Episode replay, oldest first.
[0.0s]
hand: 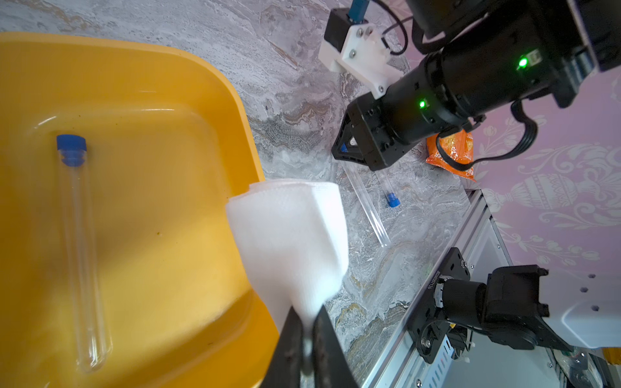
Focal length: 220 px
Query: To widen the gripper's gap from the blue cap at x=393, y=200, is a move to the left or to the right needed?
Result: left
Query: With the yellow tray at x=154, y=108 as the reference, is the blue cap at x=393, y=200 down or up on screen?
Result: down
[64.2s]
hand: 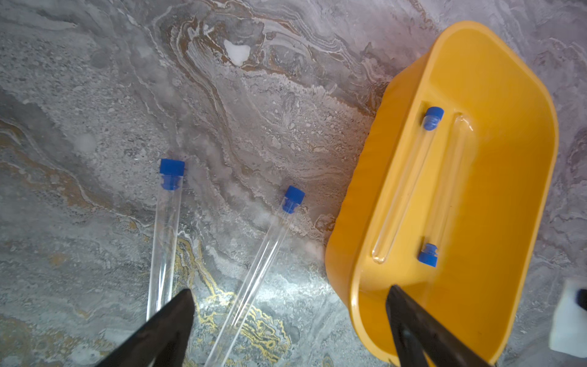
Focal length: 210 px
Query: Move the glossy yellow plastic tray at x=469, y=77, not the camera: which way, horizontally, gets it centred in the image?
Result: left
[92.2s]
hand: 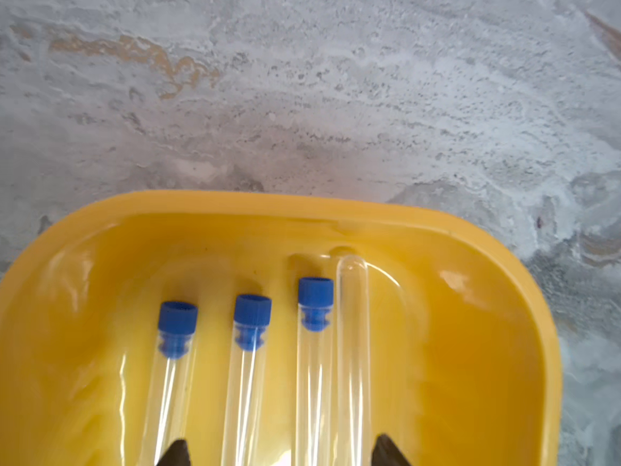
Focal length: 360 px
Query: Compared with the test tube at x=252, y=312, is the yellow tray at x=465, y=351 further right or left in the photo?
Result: right
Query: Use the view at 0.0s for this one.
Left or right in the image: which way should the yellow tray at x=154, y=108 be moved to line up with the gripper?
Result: right
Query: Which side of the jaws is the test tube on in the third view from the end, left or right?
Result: left
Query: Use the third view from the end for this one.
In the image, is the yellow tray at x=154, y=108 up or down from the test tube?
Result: up
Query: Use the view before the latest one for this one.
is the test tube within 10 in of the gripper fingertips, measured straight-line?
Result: yep
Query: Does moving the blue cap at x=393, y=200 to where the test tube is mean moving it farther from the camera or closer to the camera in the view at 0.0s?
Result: closer
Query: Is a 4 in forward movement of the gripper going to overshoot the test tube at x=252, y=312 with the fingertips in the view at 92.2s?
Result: yep
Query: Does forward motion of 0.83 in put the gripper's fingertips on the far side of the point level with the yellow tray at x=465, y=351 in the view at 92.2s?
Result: nope
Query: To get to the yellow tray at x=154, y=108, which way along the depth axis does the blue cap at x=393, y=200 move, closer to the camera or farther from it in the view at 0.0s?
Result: closer
